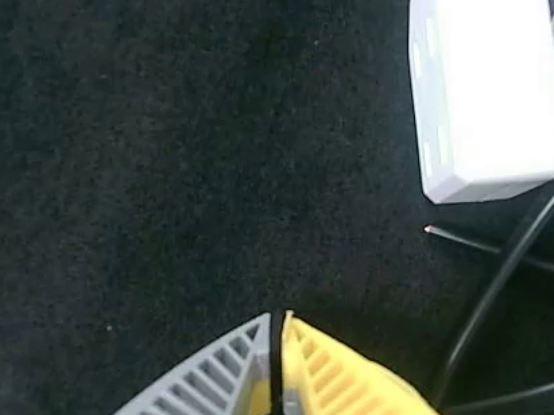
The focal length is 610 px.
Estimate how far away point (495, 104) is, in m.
0.11
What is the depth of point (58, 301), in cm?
12.6
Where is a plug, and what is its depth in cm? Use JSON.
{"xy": [481, 59], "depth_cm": 10.6}
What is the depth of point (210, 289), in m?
0.13
